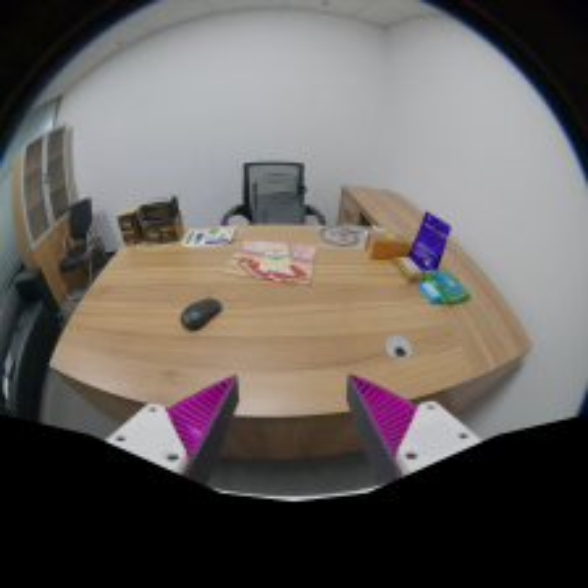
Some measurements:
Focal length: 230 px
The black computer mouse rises 3.1cm from the tabletop.
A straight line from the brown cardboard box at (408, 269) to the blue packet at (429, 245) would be 13.9cm long.
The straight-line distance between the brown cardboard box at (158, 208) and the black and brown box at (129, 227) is 16.7cm.
